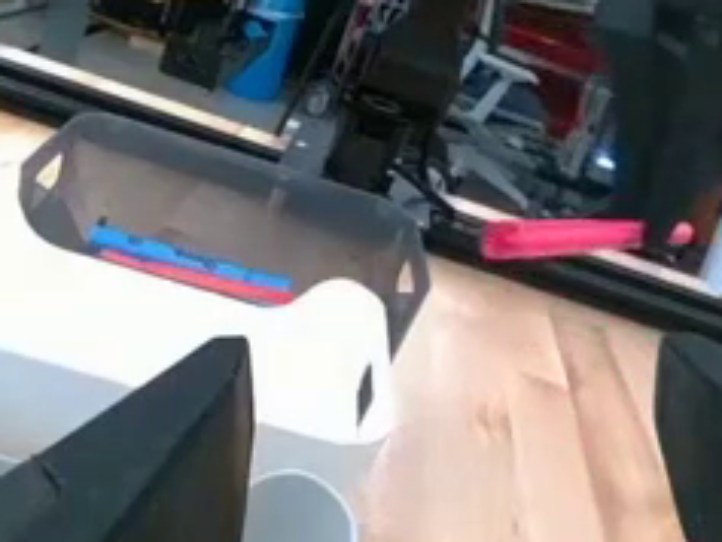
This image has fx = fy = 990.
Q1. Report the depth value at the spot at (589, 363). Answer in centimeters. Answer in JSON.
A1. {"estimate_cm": 66.9}

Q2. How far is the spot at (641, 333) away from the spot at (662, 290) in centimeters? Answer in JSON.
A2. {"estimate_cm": 7.4}

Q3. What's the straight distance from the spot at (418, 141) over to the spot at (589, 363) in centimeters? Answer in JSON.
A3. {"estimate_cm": 21.4}

